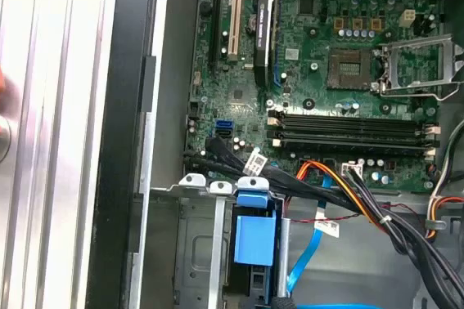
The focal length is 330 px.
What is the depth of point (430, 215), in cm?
29.2
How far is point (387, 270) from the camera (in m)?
0.32
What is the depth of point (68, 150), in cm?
35.9
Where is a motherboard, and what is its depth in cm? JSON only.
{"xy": [289, 67], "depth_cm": 32.7}
